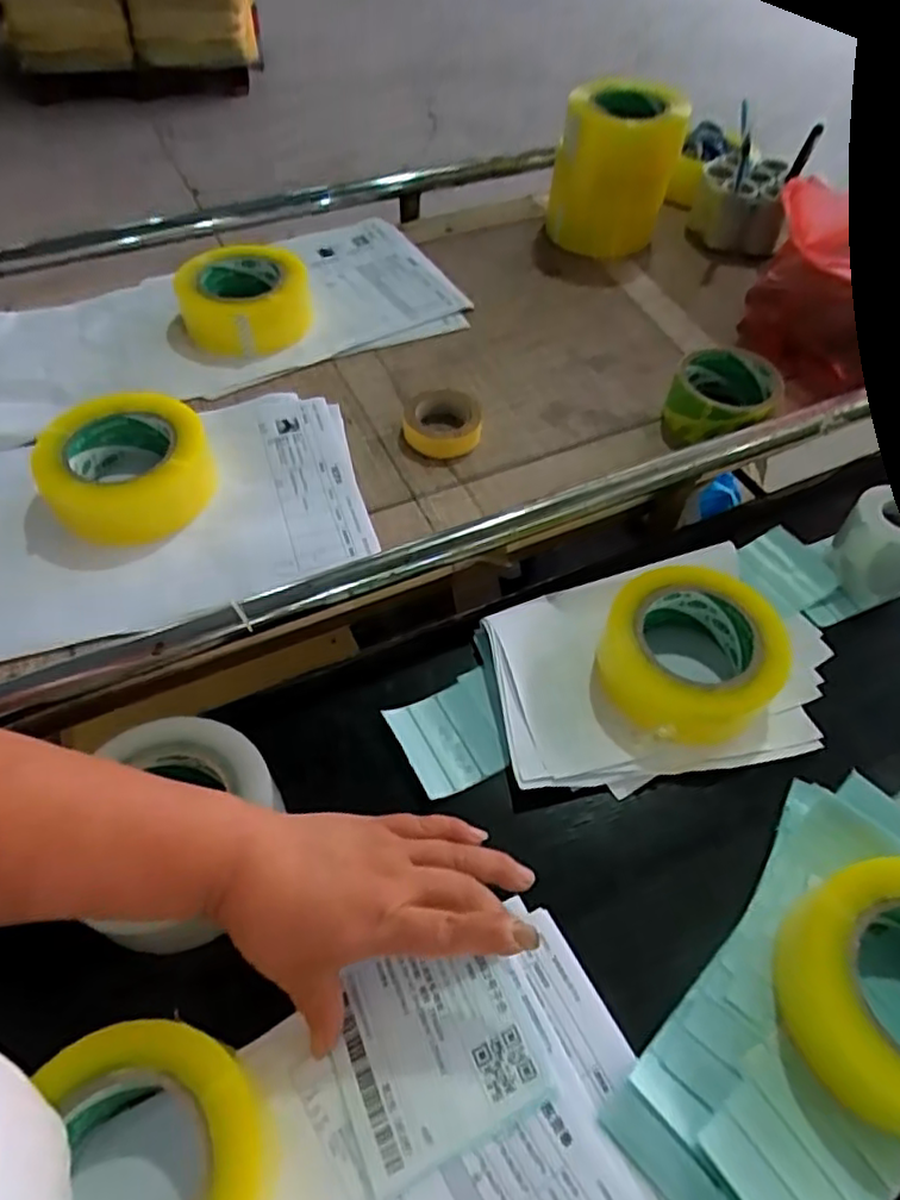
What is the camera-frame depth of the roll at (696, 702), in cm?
50.8
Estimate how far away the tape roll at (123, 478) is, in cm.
56.6
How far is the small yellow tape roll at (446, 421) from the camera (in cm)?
62.5
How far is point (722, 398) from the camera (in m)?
0.618
